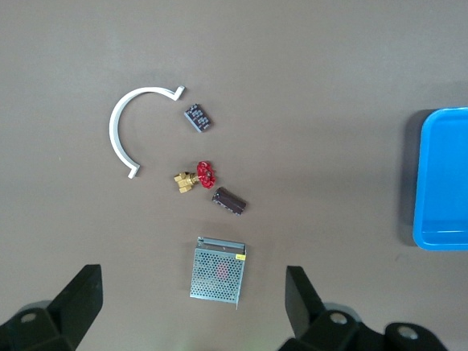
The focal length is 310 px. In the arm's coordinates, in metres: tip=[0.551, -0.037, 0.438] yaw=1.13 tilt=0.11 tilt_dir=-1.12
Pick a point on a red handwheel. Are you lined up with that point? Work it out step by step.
Red handwheel: at (204, 169)
Where the gripper would land: (223, 157)
Offset right in the image: about -0.033 m
Offset up in the image: about -0.014 m
Image right, in the arm's axes = (cos(yaw), sin(yaw)) = (cos(1.13), sin(1.13)) = (0.427, 0.904)
Image up, in the arm's axes = (-sin(yaw), cos(yaw)) = (-0.904, 0.427)
Move = offset right * image right + offset up * image up = -0.033 * (0.427, 0.904) + (-0.014) * (-0.904, 0.427) = (-0.001, -0.036) m
New position = tip + move = (0.551, -0.037) + (-0.001, -0.036) = (0.550, -0.073) m
Distance to move = sqrt((-0.001)^2 + (-0.036)^2) = 0.036 m
Lined up (within 0.02 m)? 0.036 >= 0.02, so no
